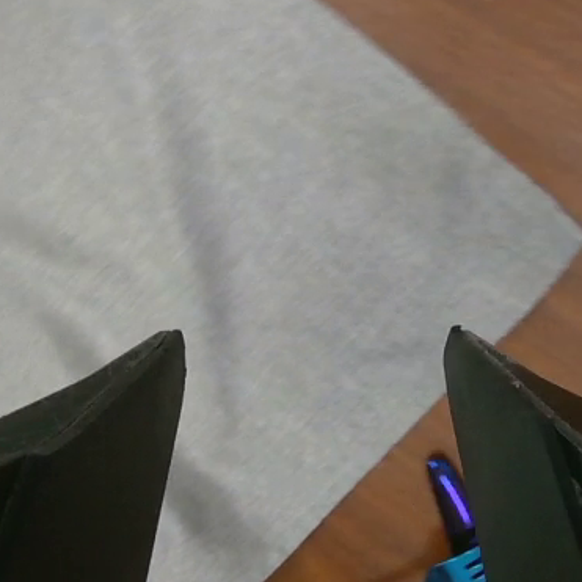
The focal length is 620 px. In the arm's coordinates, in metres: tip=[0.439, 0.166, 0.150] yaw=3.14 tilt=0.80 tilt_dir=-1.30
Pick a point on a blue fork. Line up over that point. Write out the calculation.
Blue fork: at (457, 581)
Spot straight below the gripper: (397, 275)
Offset right in the picture ≈ 0.031 m
Offset up in the picture ≈ -0.137 m
Picture right, in the arm's axes = (cos(yaw), sin(yaw)) = (cos(3.14), sin(3.14)) = (-1.000, 0.002)
Picture up, in the arm's axes = (-sin(yaw), cos(yaw)) = (-0.002, -1.000)
Move = offset right × picture right + offset up × picture up = 0.031 × (-1.000, 0.002) + (-0.137) × (-0.002, -1.000) = (-0.031, 0.137) m
Target = tip + move = (0.439, 0.166) + (-0.031, 0.137) = (0.408, 0.303) m
Length of the move = √((-0.031)² + 0.137²) = 0.140 m
Lined up before the move (within 0.02 m)? 0.140 ≥ 0.02, so no
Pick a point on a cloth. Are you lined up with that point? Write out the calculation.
Cloth: at (91, 134)
Spot straight below the gripper: (397, 275)
Offset right in the picture ≈ -0.158 m
Offset up in the picture ≈ 0.069 m
Picture right, in the arm's axes = (cos(yaw), sin(yaw)) = (cos(3.14), sin(3.14)) = (-1.000, 0.002)
Picture up, in the arm's axes = (-sin(yaw), cos(yaw)) = (-0.002, -1.000)
Move = offset right × picture right + offset up × picture up = -0.158 × (-1.000, 0.002) + 0.069 × (-0.002, -1.000) = (0.158, -0.069) m
Target = tip + move = (0.439, 0.166) + (0.158, -0.069) = (0.597, 0.097) m
Length of the move = √(0.158² + (-0.069)²) = 0.172 m
Lined up (within 0.02 m)? 0.172 ≥ 0.02, so no
